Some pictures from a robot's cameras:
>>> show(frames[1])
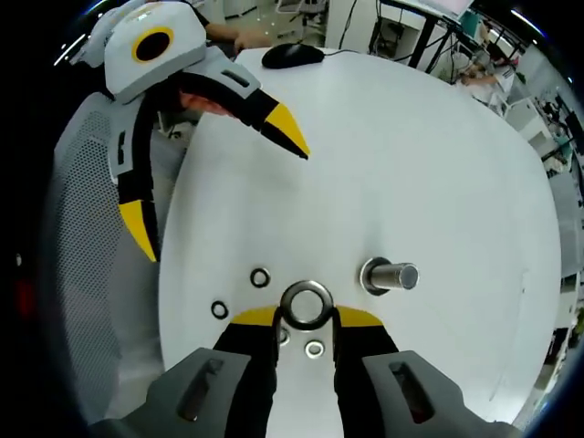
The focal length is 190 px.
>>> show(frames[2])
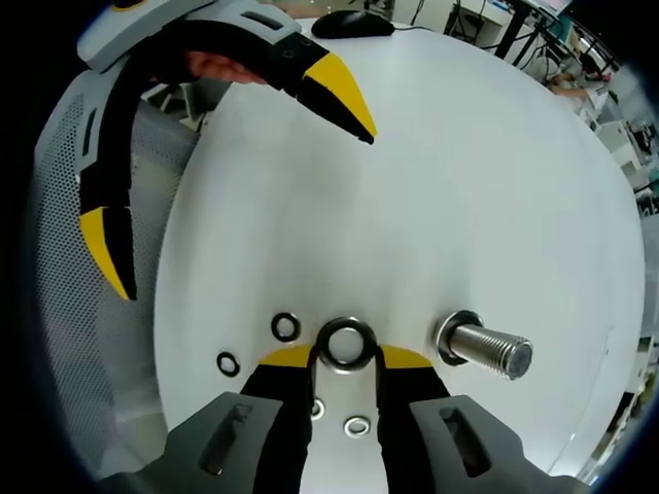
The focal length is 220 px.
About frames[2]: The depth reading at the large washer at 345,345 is 13cm.
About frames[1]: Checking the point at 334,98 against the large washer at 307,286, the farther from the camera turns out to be the point at 334,98.
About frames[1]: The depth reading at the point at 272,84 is 24cm.
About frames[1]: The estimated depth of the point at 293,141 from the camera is 14cm.
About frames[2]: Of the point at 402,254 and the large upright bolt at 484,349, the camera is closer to the large upright bolt at 484,349.
